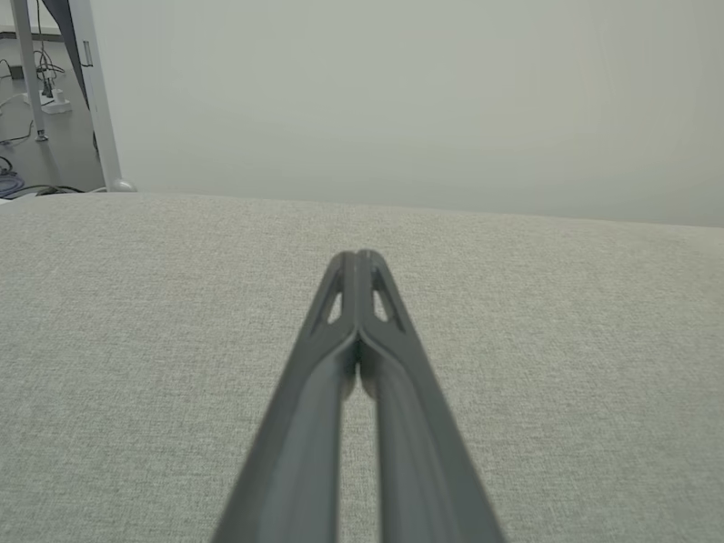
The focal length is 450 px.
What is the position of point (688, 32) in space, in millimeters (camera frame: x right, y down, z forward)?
(433, -316, 568)

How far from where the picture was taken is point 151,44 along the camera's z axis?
565 millimetres

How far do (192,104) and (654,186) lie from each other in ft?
2.381

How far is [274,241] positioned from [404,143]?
1.171 feet

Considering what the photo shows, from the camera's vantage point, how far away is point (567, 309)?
33.9cm

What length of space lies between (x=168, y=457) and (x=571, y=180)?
684mm

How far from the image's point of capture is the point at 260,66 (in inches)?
23.12

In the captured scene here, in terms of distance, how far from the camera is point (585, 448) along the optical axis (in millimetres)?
249

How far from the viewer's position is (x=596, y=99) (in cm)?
62.3

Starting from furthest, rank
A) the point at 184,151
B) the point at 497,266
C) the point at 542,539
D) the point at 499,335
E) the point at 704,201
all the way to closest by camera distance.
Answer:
the point at 704,201, the point at 184,151, the point at 497,266, the point at 499,335, the point at 542,539

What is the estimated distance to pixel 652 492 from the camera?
9.26 inches

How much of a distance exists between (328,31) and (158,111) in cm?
27.8

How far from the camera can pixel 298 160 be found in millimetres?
675

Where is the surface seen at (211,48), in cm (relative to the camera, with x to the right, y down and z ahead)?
(-20.6, -30.5, 57.1)

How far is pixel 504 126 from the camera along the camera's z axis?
25.42 inches

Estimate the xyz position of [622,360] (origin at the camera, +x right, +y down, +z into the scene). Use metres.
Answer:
(0.171, 0.058, 0.303)

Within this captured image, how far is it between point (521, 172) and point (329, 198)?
0.996ft

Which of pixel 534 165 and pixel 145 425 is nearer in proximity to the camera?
pixel 145 425

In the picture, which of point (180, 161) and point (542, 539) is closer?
point (542, 539)

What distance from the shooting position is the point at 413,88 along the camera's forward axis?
610 mm

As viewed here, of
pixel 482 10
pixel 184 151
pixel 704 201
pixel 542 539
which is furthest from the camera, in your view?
pixel 704 201

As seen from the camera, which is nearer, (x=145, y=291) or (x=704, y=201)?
(x=145, y=291)

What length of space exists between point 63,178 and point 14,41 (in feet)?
6.206
